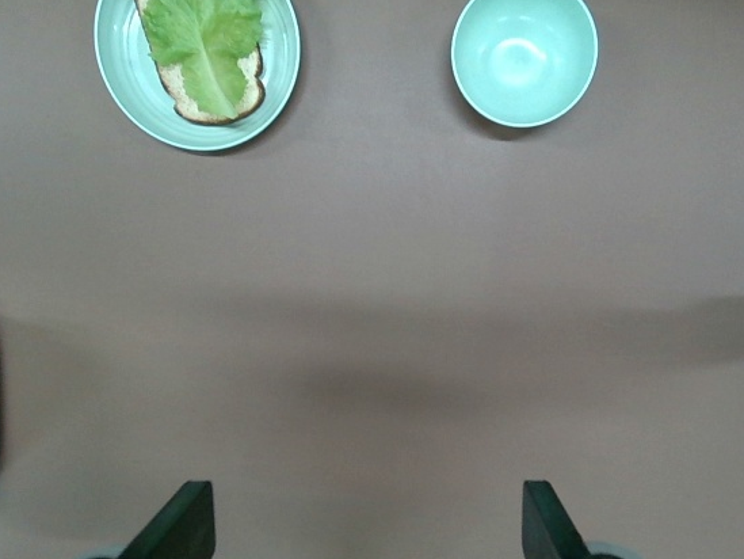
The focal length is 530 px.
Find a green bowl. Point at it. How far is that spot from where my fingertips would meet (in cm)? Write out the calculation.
Where the fingertips would meet: at (369, 492), depth: about 16.4 cm
Green bowl: at (523, 53), depth: about 52.3 cm
Ahead = object depth - fingertip depth = 52.3 - 16.4 = 35.9 cm
Right of the fingertips: about 13.2 cm
Down from the fingertips: about -30.2 cm
Straight-line distance = sqrt(ahead^2 + right^2 + down^2) = sqrt(35.9^2 + 13.2^2 + (-30.2)^2) = 48.7 cm
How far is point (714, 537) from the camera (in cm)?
63.4
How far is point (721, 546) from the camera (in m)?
0.64
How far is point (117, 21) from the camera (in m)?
0.51
